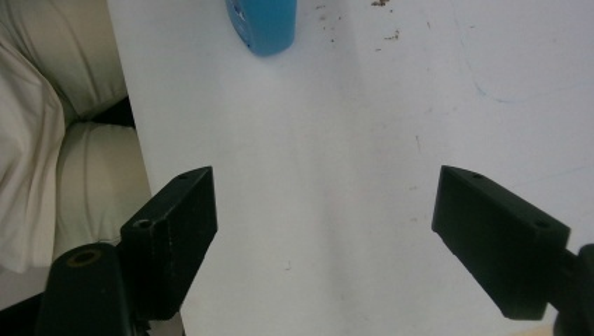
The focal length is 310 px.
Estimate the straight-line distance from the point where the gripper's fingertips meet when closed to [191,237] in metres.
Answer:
0.050

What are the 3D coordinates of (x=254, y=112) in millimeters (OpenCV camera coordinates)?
(-36, -48, 265)

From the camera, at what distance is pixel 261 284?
0.843 feet

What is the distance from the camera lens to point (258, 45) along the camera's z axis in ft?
0.791

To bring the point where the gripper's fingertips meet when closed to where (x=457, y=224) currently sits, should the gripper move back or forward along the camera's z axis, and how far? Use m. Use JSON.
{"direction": "back", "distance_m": 0.021}

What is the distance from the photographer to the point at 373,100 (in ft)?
0.873

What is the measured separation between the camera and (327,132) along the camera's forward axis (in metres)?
0.264

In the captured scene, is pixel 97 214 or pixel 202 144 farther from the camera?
pixel 97 214

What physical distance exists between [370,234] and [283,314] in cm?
9.9

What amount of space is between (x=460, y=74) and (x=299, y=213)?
0.614ft

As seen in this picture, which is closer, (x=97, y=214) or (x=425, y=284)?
(x=425, y=284)

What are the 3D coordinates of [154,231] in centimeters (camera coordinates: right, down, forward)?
(-3.1, 1.4, 6.6)

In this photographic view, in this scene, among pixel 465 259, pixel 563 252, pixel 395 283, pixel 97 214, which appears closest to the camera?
pixel 563 252

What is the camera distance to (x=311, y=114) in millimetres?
265

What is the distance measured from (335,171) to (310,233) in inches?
2.24

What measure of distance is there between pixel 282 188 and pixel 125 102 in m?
0.369

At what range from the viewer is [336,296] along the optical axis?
0.841 ft

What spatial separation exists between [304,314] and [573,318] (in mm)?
221

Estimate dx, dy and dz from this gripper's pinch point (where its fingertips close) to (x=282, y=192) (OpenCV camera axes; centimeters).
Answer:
(-2.1, 1.5, 14.9)

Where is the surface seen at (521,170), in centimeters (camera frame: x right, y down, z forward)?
(19.6, 0.2, 26.3)

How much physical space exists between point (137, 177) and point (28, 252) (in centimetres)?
15.2

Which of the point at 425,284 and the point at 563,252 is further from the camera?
the point at 425,284

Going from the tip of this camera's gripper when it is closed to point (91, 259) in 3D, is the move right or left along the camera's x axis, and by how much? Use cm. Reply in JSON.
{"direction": "left", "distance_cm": 5.1}

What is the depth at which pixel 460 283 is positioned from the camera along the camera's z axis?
0.257 m

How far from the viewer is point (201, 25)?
270 mm

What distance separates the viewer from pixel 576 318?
0.198 feet

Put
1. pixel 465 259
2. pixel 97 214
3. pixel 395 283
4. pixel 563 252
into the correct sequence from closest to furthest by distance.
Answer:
1. pixel 563 252
2. pixel 465 259
3. pixel 395 283
4. pixel 97 214
